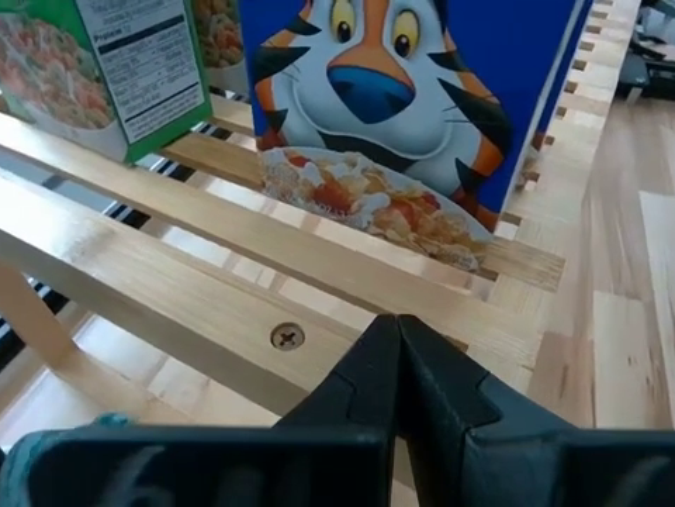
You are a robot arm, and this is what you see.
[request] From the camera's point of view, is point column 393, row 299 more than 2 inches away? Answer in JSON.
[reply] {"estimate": true}
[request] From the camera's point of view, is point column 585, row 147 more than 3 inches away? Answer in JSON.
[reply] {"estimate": true}
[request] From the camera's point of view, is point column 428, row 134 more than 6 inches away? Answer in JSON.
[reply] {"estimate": false}
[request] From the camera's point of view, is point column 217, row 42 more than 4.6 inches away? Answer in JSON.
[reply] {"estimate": true}
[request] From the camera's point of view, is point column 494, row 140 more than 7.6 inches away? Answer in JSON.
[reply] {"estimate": false}
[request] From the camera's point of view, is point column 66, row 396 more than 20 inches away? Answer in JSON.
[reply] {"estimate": false}
